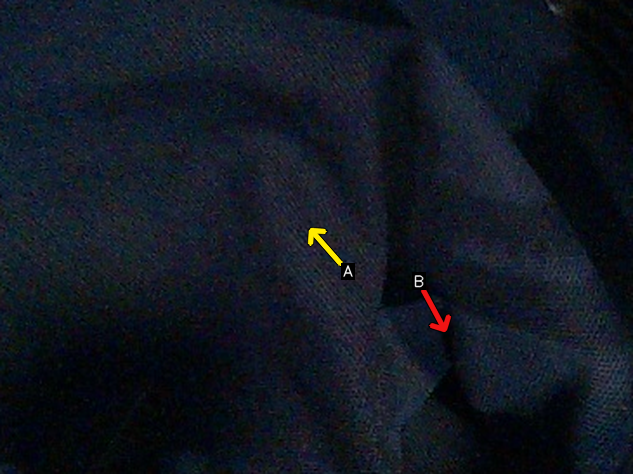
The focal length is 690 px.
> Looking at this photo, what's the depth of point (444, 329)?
14.7 cm
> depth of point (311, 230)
12.0 cm
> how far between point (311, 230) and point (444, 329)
4.4 cm
